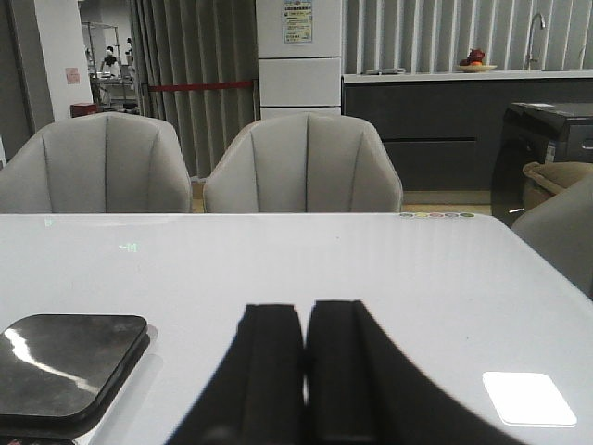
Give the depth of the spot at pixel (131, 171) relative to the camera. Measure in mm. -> 1190 mm
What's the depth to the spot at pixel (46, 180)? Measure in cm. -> 117.0 cm
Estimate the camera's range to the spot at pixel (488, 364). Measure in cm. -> 44.4 cm
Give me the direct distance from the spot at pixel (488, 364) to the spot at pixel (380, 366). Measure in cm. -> 40.7 cm
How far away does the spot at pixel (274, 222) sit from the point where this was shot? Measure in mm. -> 856 mm
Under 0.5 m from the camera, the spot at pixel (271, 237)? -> no
